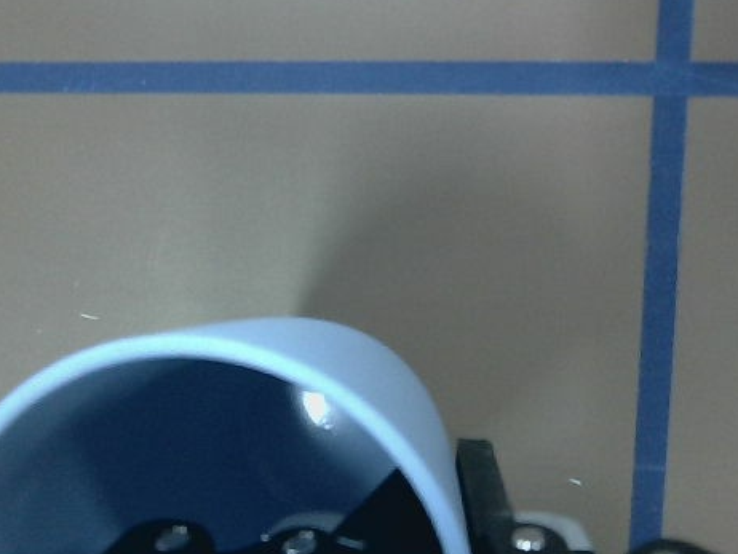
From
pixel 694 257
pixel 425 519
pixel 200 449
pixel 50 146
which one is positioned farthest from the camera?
pixel 50 146

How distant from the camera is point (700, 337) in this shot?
21.9 centimetres

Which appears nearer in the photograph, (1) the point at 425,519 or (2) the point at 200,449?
(1) the point at 425,519

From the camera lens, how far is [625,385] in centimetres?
22.3

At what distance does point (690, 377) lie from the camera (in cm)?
22.0

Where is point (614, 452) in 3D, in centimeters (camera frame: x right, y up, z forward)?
(7.5, -5.4, 22.5)

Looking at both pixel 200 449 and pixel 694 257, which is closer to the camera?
pixel 200 449

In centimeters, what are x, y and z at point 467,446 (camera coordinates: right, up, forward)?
(2.1, -3.6, 15.5)

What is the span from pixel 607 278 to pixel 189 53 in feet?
0.474

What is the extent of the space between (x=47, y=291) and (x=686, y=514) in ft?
0.702

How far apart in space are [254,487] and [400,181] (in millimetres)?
101

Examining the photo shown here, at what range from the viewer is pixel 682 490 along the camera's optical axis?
8.78 inches

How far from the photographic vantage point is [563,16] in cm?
21.8

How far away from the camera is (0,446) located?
0.423 feet

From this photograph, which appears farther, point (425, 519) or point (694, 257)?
point (694, 257)

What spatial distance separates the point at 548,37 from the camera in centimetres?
21.9

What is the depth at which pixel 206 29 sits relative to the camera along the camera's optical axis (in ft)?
0.762

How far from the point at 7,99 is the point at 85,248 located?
53 millimetres

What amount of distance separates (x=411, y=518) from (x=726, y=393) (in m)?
0.137

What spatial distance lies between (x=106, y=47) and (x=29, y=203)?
2.19 inches

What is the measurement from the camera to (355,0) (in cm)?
22.6

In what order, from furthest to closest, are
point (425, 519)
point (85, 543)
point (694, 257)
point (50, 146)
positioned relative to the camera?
point (50, 146), point (694, 257), point (85, 543), point (425, 519)

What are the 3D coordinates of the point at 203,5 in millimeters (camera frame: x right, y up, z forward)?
(-50, 82, 232)
